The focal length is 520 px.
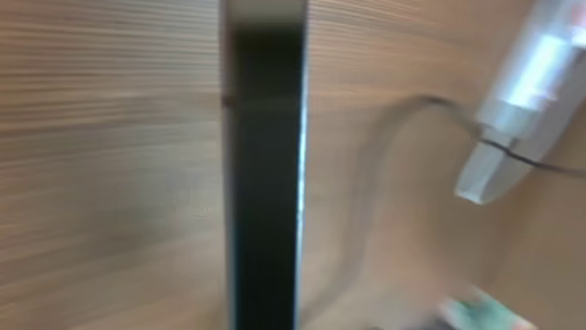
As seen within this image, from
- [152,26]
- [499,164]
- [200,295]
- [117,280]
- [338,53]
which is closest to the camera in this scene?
[152,26]

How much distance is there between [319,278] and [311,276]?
0.016 metres

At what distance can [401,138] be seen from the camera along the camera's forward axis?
0.424 metres

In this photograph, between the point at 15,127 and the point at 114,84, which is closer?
the point at 15,127

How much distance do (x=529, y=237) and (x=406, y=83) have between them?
664 millimetres

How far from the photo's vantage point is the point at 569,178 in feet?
2.859

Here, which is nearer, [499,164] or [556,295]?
[499,164]

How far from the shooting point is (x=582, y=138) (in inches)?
33.56

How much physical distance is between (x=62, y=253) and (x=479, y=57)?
36.3 cm

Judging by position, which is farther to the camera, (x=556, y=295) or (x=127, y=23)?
(x=556, y=295)

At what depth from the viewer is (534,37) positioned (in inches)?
19.90

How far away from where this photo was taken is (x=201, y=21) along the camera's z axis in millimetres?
229

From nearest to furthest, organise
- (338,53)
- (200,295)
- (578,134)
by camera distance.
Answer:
1. (338,53)
2. (200,295)
3. (578,134)

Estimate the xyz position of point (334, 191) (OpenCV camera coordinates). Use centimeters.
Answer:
(3.1, 2.0, 39.1)

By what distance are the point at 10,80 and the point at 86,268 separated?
108mm

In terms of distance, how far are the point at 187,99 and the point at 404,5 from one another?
163 millimetres

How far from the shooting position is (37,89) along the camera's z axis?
0.190m

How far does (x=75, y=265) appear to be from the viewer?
245mm

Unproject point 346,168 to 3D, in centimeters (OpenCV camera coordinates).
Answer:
(3.9, 0.4, 38.6)

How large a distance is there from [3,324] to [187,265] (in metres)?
0.107

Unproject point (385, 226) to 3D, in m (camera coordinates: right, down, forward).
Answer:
(0.088, 0.059, 0.496)

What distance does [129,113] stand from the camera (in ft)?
0.737

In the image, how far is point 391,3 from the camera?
1.055 feet
